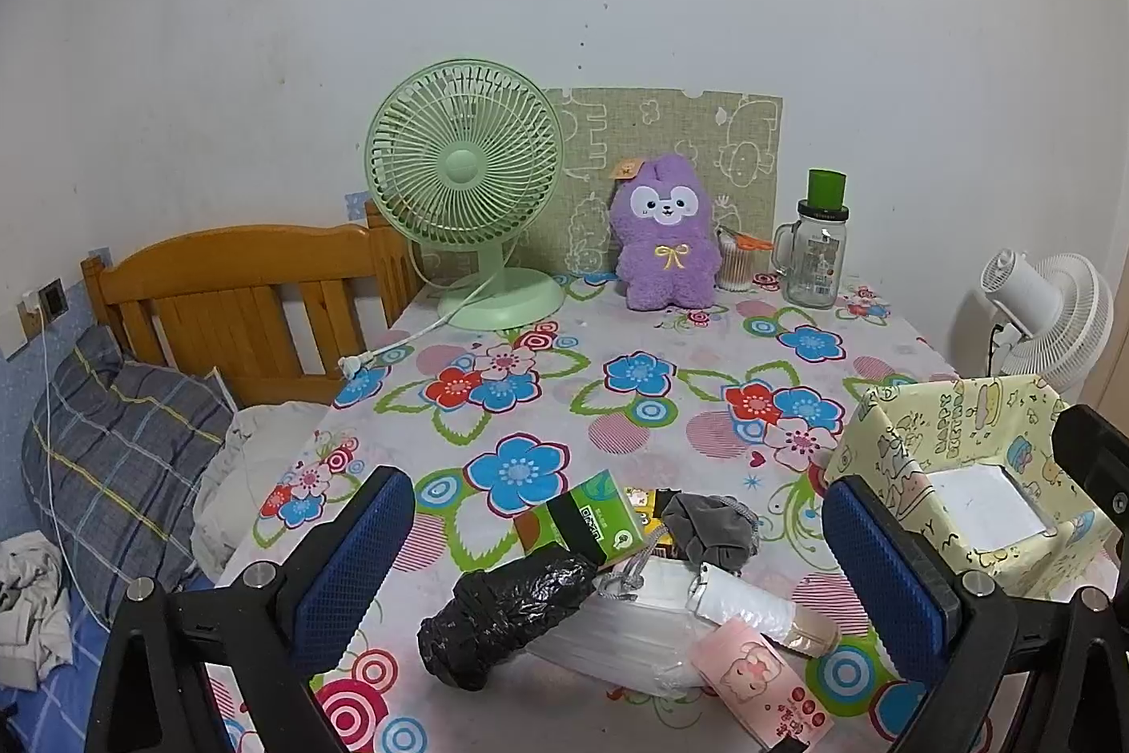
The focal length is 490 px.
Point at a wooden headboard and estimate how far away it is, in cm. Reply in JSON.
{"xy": [211, 285], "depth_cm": 69.8}
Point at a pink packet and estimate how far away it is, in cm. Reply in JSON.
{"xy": [737, 661], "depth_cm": 20.8}
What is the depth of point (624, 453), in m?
0.400
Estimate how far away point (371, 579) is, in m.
0.080
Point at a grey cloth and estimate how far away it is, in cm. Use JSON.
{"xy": [714, 531], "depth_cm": 26.8}
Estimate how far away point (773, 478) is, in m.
0.369
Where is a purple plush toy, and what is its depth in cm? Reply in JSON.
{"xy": [660, 212], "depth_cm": 63.4}
